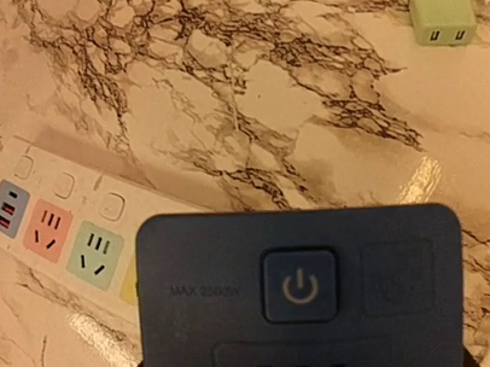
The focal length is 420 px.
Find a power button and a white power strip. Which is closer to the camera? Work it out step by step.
Power button: at (299, 278), depth: about 6.7 cm
White power strip: at (69, 220), depth: about 23.3 cm
Depths: 6.7 < 23.3
Answer: power button
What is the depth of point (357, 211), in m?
0.07
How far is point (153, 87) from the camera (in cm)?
28.9
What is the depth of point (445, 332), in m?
0.07
